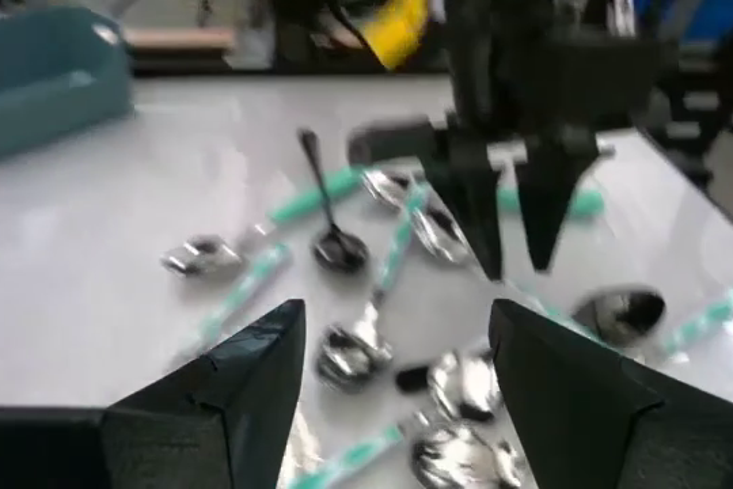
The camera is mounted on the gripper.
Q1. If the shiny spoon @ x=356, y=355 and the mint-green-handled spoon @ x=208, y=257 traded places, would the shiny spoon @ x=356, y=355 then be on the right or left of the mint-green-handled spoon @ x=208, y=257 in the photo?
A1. left

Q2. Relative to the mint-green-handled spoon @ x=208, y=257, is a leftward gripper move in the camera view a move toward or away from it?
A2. toward

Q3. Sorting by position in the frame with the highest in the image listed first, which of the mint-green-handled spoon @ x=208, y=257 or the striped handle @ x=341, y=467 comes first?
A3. the mint-green-handled spoon

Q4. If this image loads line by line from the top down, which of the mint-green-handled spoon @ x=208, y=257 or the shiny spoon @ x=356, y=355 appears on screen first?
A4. the mint-green-handled spoon

